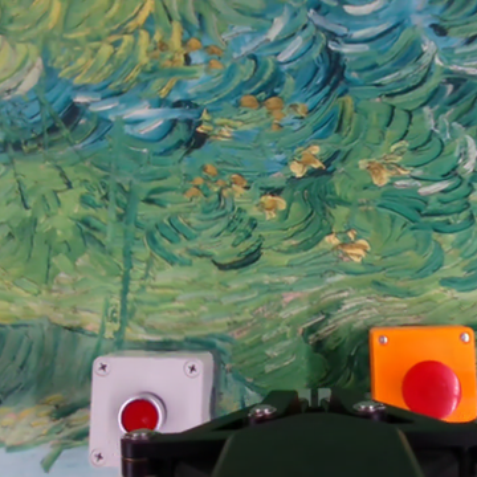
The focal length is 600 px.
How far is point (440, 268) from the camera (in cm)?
49.2
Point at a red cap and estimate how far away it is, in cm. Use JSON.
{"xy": [429, 382], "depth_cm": 40.2}
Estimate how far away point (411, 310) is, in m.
0.489
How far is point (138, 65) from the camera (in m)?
0.503
